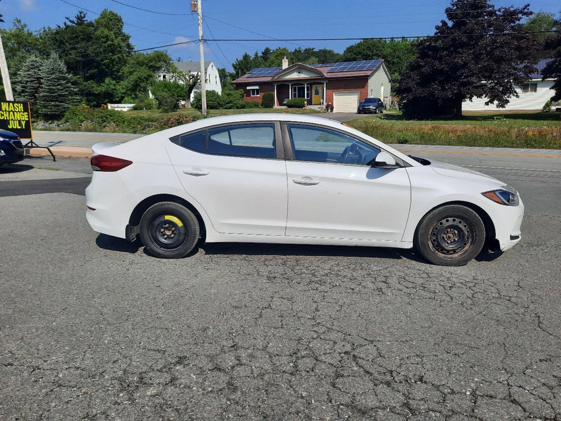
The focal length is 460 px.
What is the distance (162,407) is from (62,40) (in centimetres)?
6653

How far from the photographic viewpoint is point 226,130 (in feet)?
17.0

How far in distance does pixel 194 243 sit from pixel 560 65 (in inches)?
1372

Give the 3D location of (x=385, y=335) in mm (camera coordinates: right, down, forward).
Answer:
(818, 970, 3576)

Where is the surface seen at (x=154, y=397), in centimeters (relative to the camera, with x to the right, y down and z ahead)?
(-77, 115, 282)

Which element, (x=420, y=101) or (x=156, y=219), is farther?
(x=420, y=101)

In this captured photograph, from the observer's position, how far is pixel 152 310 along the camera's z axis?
3.97 meters

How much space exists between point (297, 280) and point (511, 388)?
7.29 ft

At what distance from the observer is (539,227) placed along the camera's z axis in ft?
22.3

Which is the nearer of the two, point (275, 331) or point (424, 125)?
point (275, 331)

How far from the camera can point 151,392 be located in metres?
2.87

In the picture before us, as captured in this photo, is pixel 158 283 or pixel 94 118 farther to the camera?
pixel 94 118

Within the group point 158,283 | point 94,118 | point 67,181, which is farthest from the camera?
point 94,118

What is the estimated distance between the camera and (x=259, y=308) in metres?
4.02

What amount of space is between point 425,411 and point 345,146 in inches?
122

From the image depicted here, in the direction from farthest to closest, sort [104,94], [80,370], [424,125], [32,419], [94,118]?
1. [104,94]
2. [94,118]
3. [424,125]
4. [80,370]
5. [32,419]

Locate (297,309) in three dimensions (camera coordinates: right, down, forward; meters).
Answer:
(0.15, 0.86, 4.02)

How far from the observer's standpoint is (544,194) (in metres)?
9.43

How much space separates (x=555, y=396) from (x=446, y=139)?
20.7m

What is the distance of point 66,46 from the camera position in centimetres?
5903

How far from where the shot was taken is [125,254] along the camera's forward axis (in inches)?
216

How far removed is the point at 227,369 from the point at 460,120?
3439cm

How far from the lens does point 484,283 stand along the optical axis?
183 inches
